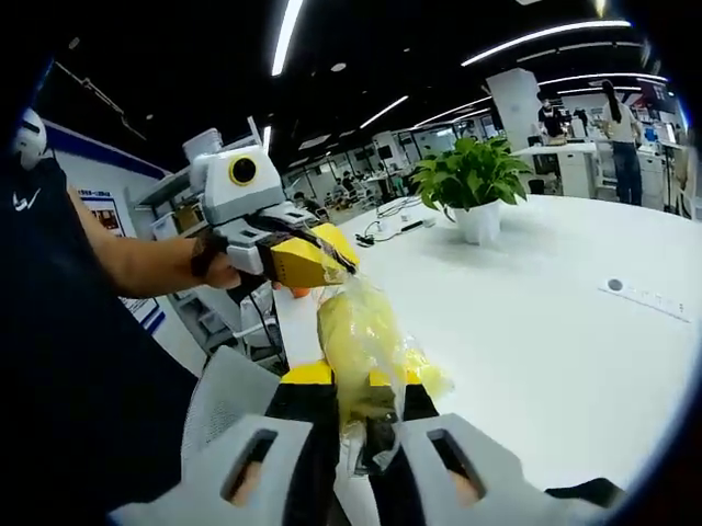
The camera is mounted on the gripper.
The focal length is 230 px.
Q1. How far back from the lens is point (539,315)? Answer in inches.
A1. 12.5

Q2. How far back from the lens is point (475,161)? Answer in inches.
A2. 20.4

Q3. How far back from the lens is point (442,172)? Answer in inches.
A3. 22.8

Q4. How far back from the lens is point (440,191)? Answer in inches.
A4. 24.4

